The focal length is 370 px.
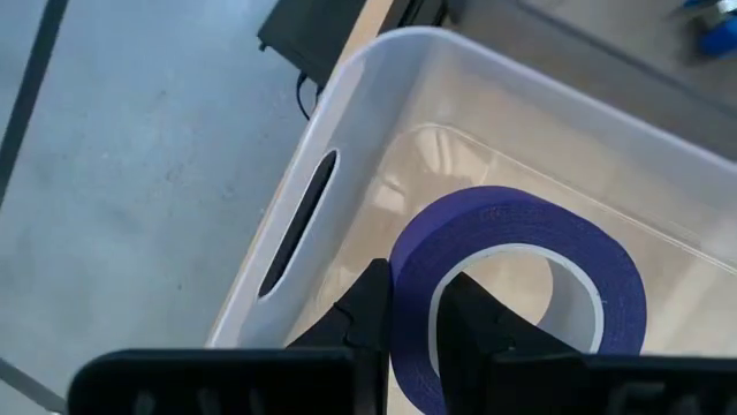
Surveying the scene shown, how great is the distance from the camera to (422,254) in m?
0.087

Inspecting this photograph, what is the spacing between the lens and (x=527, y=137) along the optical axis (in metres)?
0.164

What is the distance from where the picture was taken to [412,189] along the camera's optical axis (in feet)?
0.573

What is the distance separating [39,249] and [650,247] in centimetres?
154.6

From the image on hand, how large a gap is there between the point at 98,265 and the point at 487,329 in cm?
136.4

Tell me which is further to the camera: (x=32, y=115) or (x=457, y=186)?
(x=32, y=115)

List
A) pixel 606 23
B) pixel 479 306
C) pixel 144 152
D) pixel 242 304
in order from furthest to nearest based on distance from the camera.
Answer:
pixel 144 152
pixel 606 23
pixel 242 304
pixel 479 306

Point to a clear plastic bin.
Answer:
(379, 69)

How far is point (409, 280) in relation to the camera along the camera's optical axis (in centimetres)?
8.7

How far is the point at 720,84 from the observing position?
5.95 inches

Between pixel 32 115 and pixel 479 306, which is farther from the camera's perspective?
pixel 32 115

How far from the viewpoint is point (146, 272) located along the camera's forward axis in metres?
1.089

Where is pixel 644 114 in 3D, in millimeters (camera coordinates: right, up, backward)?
(116, 41, -157)

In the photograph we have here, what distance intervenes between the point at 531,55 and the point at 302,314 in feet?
0.527

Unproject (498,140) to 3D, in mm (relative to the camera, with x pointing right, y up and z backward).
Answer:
(56, 32, -166)

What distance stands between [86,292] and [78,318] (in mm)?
94

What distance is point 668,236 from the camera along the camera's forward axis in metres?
0.159

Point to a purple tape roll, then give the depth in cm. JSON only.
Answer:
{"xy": [518, 231], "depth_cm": 8.7}

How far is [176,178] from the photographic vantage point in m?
1.027
